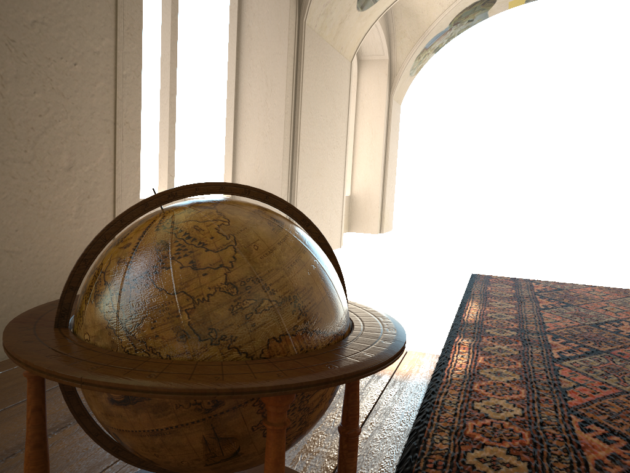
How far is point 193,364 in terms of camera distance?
1.38m

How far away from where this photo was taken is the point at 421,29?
1555 cm

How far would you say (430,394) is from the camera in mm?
3836

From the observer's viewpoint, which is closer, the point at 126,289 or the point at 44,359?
the point at 44,359

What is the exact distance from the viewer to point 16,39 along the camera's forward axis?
4.00m

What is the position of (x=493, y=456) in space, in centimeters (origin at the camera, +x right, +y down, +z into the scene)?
(98, 114, 299)

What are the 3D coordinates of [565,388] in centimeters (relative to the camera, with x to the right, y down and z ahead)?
(187, 106, 409)

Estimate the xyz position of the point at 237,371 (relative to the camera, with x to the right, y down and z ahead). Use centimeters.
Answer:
(-19, 31, 135)

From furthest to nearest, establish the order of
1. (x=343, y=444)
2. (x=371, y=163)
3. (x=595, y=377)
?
(x=371, y=163) → (x=595, y=377) → (x=343, y=444)

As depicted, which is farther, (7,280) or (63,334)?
(7,280)

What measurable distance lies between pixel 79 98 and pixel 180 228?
3.65 meters

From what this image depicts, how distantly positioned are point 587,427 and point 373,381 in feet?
4.74

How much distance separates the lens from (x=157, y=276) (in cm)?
148

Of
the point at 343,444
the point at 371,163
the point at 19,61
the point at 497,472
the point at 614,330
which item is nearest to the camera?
the point at 343,444

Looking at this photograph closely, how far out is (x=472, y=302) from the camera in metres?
7.09

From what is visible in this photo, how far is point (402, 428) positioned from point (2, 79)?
3.66 m

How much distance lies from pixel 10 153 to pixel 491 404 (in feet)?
12.8

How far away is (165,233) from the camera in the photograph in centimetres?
157

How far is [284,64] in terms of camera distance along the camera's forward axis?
9.04 metres

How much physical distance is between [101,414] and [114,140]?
4012mm

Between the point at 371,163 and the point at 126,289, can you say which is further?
the point at 371,163

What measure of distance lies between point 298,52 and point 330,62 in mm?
1612

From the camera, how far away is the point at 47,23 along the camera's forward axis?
4.24 m
